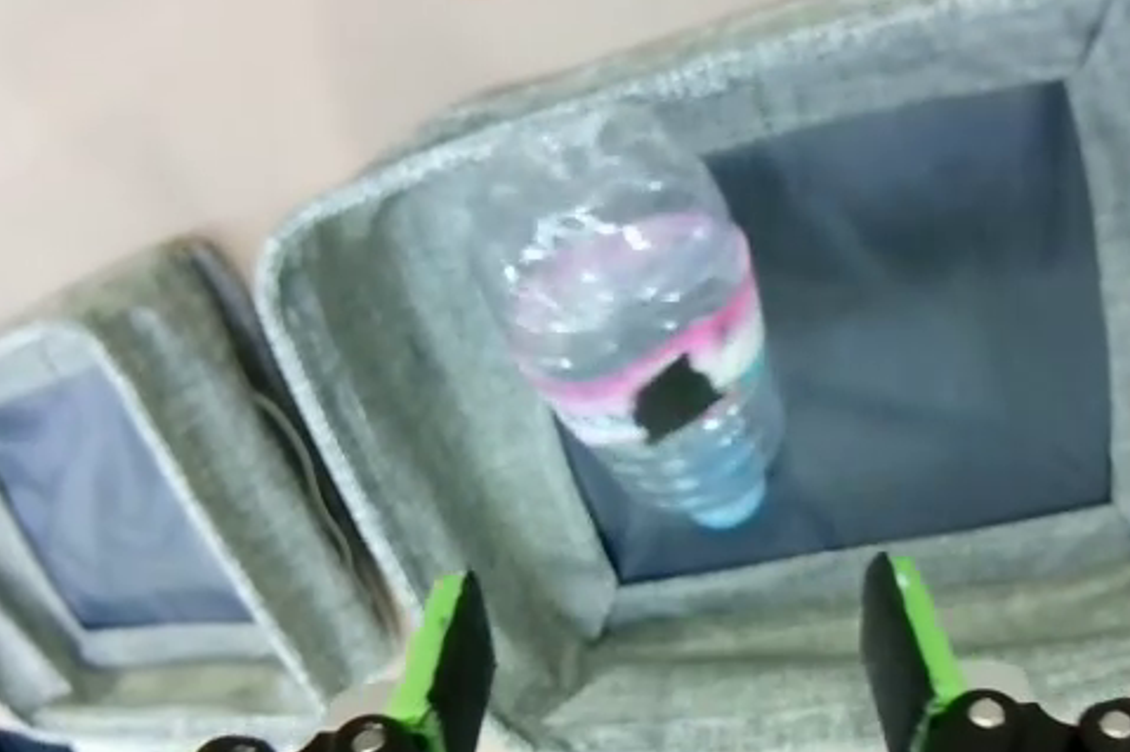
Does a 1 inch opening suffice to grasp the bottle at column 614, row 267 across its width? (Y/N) N.
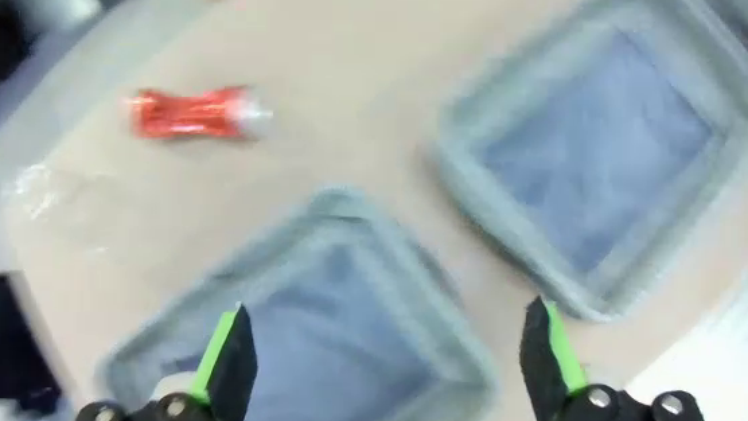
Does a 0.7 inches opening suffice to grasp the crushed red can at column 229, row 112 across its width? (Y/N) N.
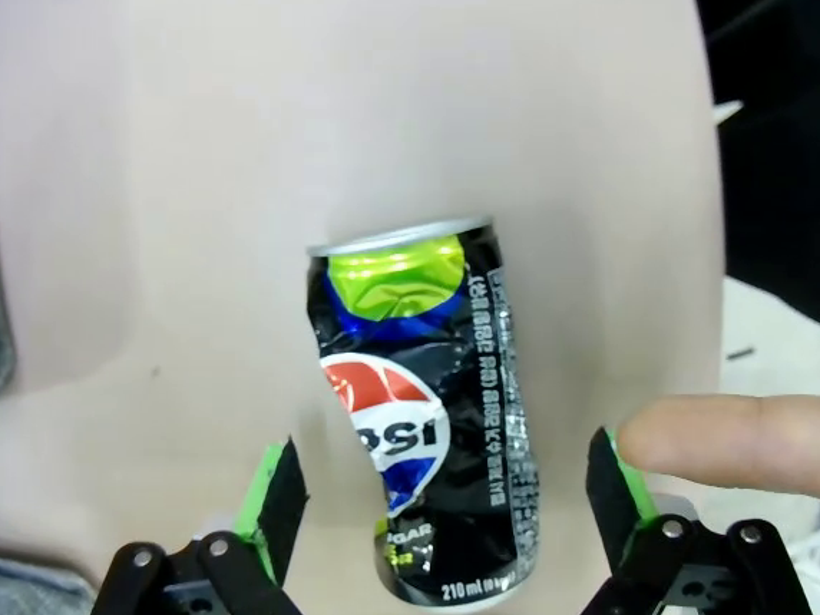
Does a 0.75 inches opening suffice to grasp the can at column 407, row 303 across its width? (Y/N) N.
